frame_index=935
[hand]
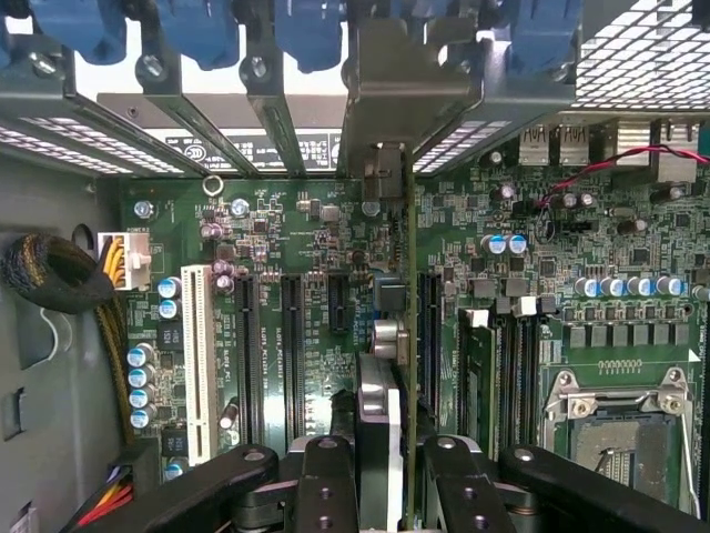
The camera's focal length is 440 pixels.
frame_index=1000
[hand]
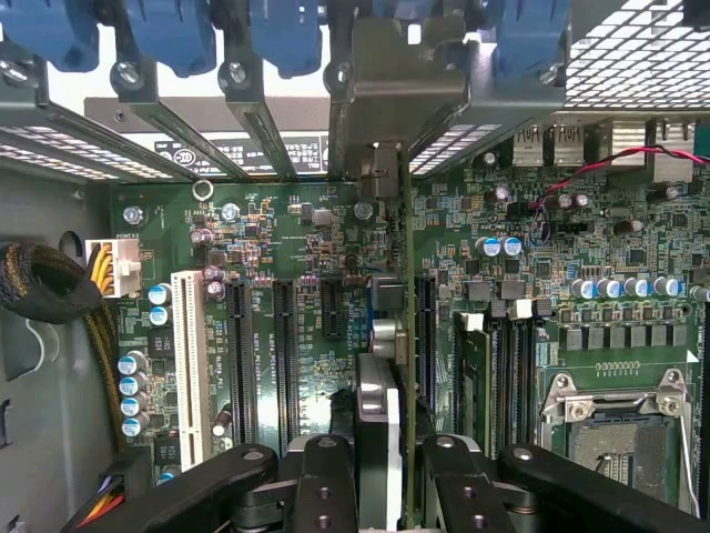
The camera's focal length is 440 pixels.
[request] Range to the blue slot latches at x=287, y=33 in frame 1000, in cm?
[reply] 7.3 centimeters
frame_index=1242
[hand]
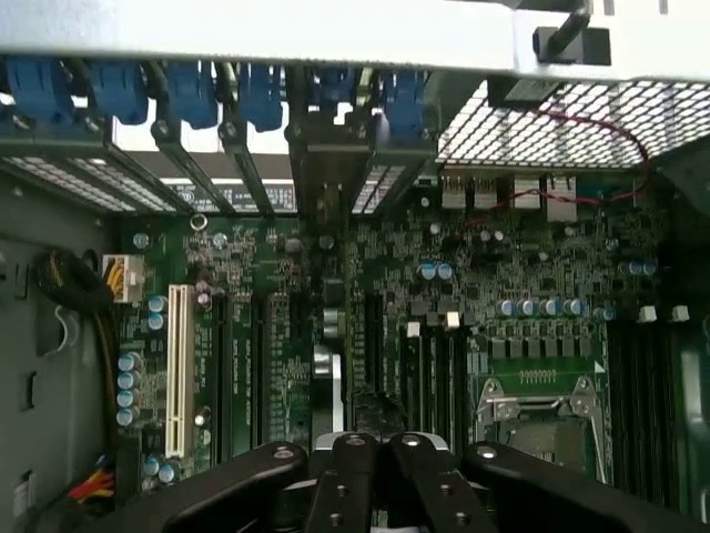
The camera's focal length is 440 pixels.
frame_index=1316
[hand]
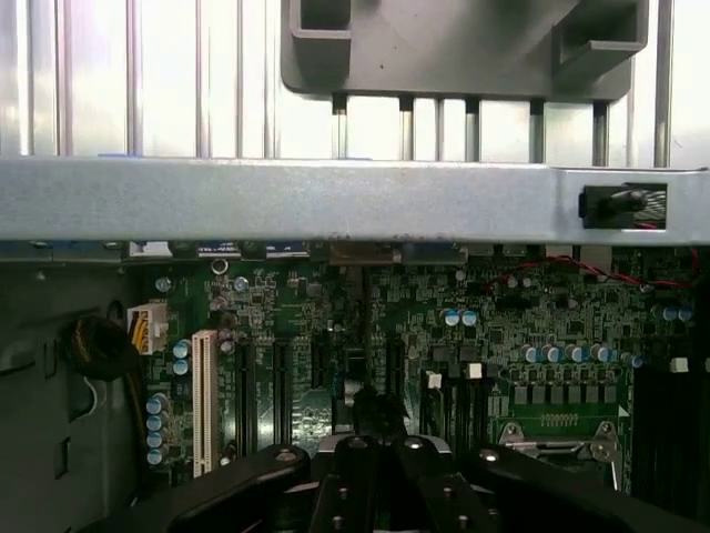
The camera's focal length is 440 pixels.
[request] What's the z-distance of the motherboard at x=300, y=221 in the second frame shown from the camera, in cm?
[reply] 19.3 centimeters
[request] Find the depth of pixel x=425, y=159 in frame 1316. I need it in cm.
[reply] 25.8 centimeters
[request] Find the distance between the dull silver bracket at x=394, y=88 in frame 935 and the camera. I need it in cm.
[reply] 8.9 centimeters
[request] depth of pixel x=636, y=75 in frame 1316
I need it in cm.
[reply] 26.4 centimeters
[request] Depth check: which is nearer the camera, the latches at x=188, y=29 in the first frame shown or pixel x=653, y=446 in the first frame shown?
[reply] the latches at x=188, y=29 in the first frame shown
